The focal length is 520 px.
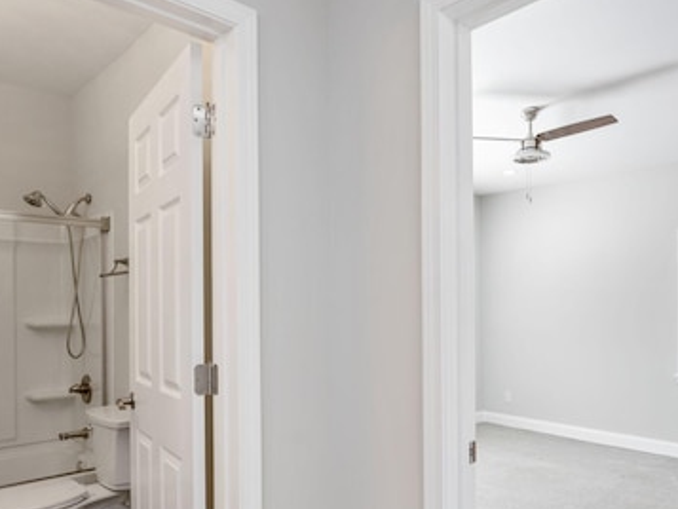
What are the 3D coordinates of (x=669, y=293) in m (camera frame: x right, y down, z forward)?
(3.16, 0.38, 4.87)

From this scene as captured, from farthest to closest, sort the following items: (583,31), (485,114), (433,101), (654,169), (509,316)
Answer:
(509,316) > (654,169) > (485,114) > (583,31) > (433,101)

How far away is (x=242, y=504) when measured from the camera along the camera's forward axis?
1.44 metres

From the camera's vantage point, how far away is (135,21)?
278 cm

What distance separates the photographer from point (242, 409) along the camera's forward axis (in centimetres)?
147

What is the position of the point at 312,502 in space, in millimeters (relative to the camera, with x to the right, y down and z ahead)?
(-85, 804, 1613)

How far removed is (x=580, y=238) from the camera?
18.2ft

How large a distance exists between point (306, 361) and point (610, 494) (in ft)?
10.9

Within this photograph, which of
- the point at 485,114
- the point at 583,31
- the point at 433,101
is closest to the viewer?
the point at 433,101

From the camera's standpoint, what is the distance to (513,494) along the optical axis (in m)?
3.73

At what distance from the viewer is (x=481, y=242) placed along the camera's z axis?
6.44 meters

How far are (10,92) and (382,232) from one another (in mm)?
3148

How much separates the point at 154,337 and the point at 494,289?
5146mm

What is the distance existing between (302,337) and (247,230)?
1.27 feet

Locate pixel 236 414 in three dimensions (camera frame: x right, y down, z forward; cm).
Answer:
(-30, 47, 148)

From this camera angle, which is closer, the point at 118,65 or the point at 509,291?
the point at 118,65

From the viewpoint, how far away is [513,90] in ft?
10.9

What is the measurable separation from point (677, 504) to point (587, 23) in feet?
10.7

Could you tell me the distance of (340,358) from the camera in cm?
170

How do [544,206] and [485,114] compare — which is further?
[544,206]

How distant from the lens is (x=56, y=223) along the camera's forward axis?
10.4 feet

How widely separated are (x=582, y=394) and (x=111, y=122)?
5065 mm

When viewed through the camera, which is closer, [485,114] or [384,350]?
[384,350]
